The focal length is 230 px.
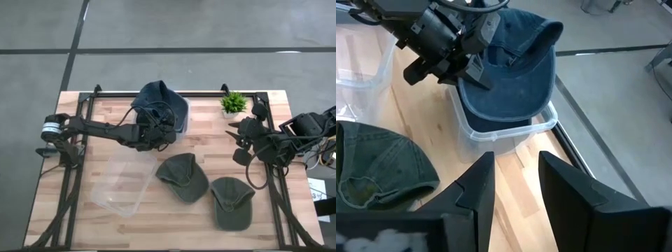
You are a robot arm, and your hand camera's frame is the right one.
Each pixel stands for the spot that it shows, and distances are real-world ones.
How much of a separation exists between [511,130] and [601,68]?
94.82 inches

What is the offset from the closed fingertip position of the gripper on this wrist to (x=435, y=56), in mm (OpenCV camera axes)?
(-98, -109, 185)

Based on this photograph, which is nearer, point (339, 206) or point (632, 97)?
point (339, 206)

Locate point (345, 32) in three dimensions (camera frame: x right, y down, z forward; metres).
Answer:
(-0.408, -0.241, 0.570)

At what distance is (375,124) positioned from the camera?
0.465 metres

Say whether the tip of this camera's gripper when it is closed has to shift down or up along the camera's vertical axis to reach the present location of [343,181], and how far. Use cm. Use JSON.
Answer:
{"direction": "down", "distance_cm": 7.1}

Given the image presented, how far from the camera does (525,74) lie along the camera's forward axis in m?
0.381

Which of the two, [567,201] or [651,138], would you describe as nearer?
[567,201]

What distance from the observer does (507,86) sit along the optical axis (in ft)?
1.240

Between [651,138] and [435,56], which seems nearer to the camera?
[435,56]

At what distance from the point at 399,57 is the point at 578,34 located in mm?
2574

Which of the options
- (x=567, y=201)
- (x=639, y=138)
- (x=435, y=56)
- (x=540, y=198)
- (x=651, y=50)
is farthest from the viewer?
(x=651, y=50)

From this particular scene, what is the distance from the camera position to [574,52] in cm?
247.4

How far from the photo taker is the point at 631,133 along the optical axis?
2058 millimetres

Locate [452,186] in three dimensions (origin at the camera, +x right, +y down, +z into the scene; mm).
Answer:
(-16, 19, 70)

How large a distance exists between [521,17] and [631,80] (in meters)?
2.615

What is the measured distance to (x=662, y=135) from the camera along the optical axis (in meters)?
2.184

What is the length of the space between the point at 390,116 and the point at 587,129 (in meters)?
1.709

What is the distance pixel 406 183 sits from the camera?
414mm

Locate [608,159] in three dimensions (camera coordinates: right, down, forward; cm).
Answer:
(82.4, 26.2, 180.6)

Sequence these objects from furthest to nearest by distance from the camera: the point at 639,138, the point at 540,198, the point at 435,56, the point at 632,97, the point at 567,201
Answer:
the point at 632,97 → the point at 639,138 → the point at 540,198 → the point at 435,56 → the point at 567,201

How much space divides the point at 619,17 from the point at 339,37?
376.5cm

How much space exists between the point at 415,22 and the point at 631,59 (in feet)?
10.173

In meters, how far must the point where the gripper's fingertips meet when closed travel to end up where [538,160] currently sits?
0.445

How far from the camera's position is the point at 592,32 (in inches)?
111.86

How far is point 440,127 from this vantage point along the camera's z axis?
0.512 meters

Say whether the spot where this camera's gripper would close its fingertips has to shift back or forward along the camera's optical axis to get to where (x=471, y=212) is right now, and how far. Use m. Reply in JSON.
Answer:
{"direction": "back", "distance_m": 0.054}
